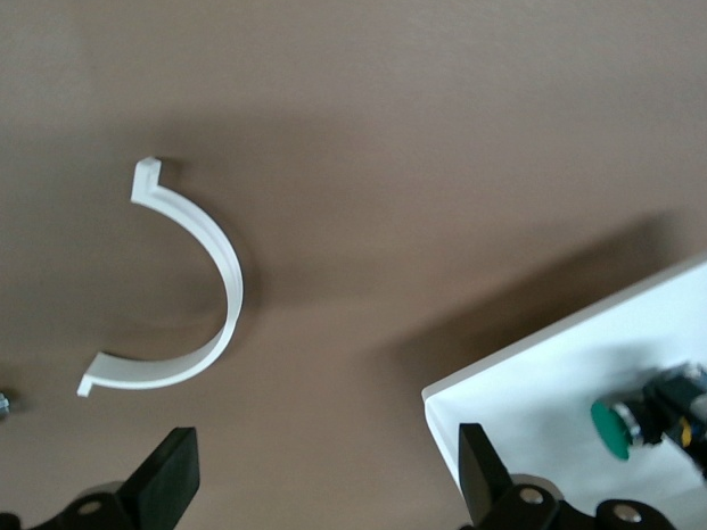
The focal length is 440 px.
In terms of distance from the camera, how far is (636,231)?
1.123 feet

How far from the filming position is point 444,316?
36.2cm

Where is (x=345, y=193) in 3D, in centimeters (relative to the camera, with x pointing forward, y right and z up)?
(31.7, -0.6, 5.1)

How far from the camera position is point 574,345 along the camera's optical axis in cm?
28.9

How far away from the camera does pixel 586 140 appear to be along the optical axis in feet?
1.026

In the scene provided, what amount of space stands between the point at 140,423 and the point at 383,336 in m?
0.226

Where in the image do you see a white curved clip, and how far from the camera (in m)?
(232, 288), 0.319 m

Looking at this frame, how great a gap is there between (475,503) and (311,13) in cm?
27.5

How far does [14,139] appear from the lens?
0.948 feet

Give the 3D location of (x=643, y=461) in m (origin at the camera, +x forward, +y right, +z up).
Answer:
(0.334, 0.224, -0.152)

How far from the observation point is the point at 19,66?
0.895 ft

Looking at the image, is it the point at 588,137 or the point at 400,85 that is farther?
the point at 588,137

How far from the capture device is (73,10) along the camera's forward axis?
26.3cm

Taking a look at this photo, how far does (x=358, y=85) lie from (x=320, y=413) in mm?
272

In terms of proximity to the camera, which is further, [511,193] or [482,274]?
[482,274]

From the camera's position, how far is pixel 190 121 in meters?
0.292

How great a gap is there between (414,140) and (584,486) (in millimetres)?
298

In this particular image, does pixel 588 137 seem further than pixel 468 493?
Yes
